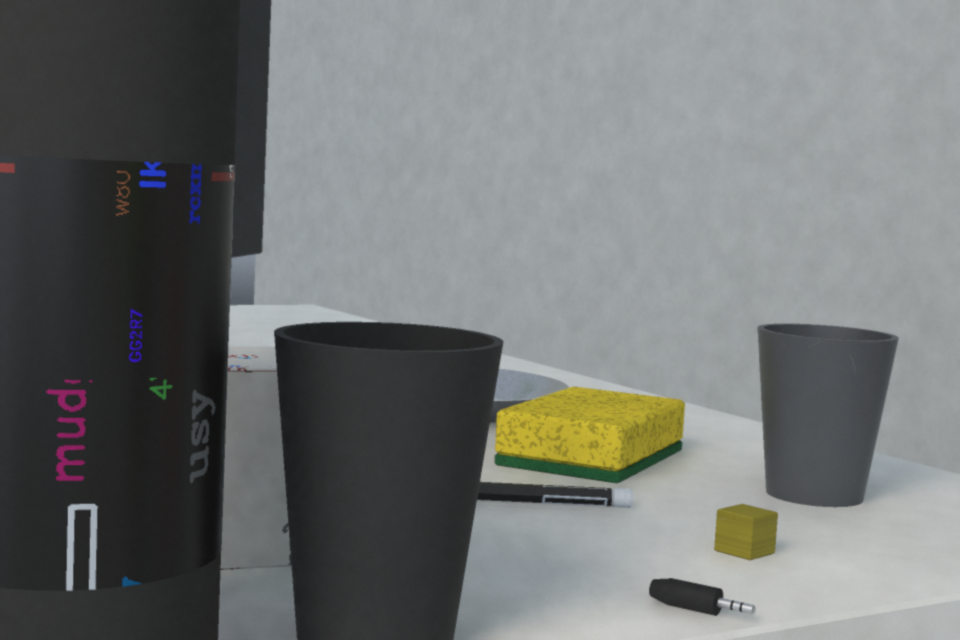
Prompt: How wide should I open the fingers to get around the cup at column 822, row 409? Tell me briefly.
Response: Maybe 5.7 cm.

